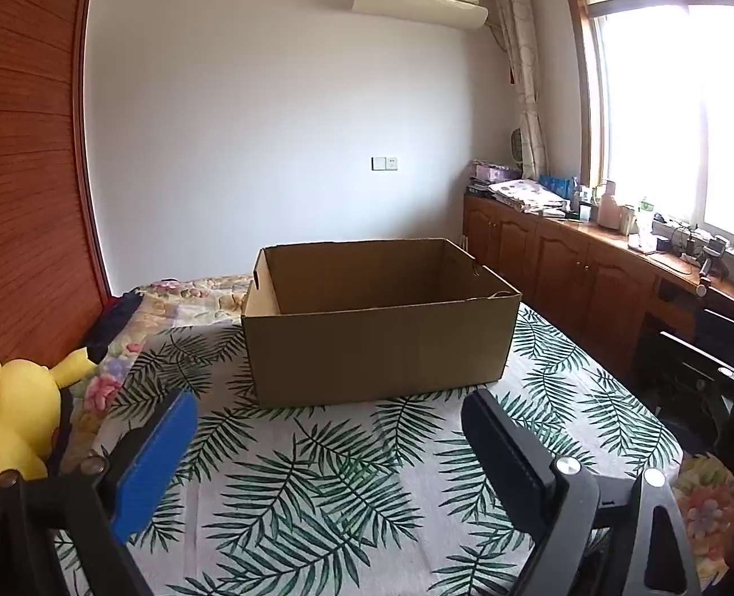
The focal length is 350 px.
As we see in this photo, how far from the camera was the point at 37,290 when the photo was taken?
0.623 metres

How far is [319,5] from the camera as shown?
5.107 feet

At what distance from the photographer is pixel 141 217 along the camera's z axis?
1.808 meters

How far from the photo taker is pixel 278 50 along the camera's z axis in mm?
1631

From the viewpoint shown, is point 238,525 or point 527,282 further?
point 527,282

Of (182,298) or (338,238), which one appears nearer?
(182,298)

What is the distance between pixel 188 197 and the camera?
6.076 ft

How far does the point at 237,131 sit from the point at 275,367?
189.9 centimetres

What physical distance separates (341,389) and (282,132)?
6.213 feet

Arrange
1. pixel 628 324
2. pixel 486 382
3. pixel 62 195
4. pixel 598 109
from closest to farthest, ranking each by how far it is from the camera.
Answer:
pixel 486 382
pixel 62 195
pixel 628 324
pixel 598 109

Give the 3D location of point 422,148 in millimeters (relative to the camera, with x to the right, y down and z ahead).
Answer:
(378, -966, 2108)

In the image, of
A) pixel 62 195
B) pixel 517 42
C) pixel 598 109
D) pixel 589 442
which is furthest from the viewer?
pixel 517 42

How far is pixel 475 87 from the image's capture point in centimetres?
200.4

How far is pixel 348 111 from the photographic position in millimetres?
1898

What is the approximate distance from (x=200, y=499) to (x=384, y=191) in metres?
2.122

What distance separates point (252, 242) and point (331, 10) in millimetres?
1594

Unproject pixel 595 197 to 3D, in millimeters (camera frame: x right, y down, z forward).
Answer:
(1266, -536, 1549)

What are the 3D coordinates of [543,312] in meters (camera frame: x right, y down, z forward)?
(0.941, 0.077, 1.681)

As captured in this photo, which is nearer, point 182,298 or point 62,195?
point 62,195

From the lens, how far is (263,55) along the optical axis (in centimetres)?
162.0

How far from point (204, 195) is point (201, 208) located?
8.3cm

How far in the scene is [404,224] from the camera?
2297mm

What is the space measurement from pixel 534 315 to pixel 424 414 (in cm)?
33.1
